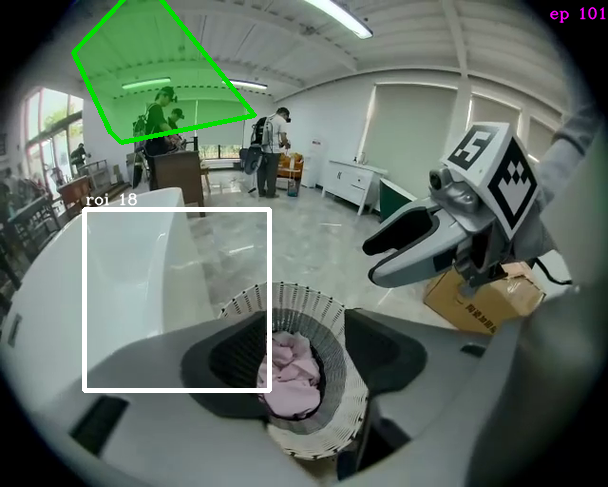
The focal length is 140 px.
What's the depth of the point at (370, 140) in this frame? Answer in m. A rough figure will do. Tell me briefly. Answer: Depth: 2.3 metres.
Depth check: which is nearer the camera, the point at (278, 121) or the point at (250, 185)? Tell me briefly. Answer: The nearer one is the point at (278, 121).
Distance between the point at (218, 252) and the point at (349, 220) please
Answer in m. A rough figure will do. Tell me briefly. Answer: Estimated: 1.8 metres.
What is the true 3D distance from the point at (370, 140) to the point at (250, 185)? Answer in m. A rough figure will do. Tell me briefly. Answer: It's about 2.7 metres.
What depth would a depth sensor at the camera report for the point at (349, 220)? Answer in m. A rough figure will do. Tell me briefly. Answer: Somewhere near 2.1 metres.
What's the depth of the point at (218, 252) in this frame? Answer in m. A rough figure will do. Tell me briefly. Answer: I'd say 1.1 metres.
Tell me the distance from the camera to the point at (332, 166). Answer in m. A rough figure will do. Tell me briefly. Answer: 2.5 metres, roughly.
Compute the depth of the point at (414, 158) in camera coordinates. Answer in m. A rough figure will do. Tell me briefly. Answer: 1.8 metres or so.
